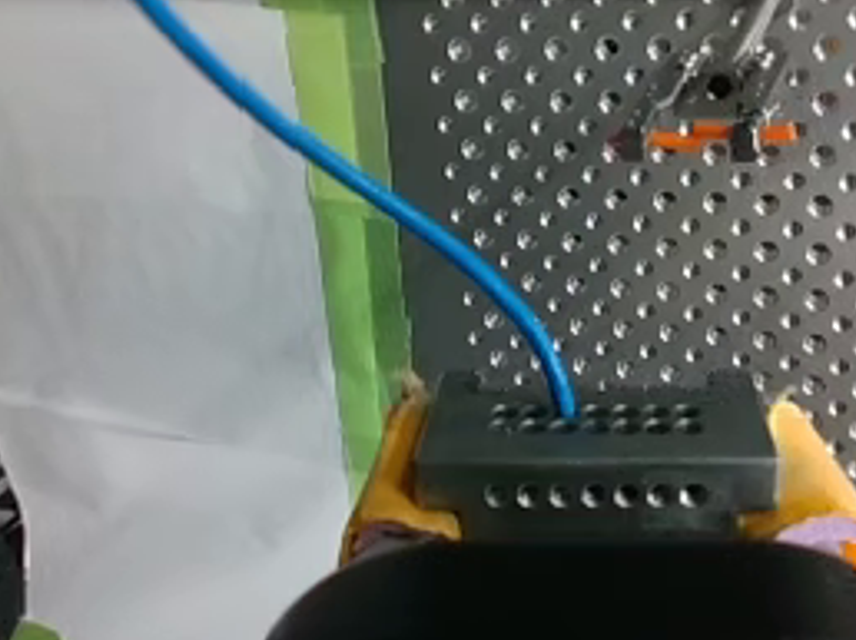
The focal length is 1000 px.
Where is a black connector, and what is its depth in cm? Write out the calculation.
Location: (602, 472)
Endpoints: (416, 455), (774, 455)
Span in pixels = 774 - 416 = 358 px
Actual span: about 4.0 cm
Depth = focal length * actual span / span in pixels = 1000 * 4.0 / 358 = 11.2 cm
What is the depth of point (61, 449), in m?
0.605
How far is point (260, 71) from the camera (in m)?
0.420
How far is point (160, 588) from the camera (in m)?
0.617
